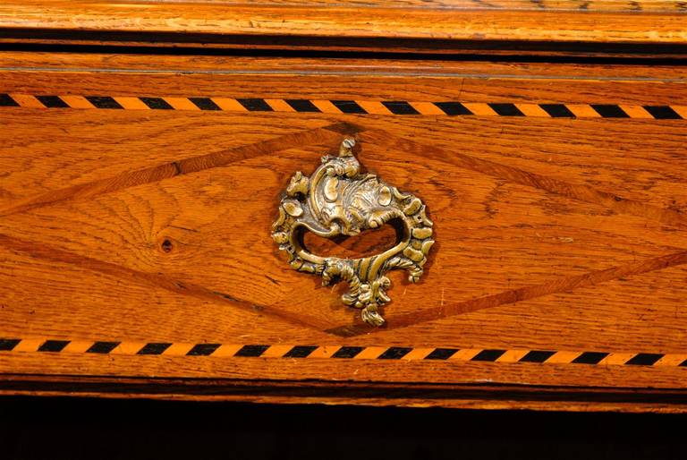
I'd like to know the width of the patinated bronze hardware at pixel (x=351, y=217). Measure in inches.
3.9 in

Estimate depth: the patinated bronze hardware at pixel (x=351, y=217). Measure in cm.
79.5 cm

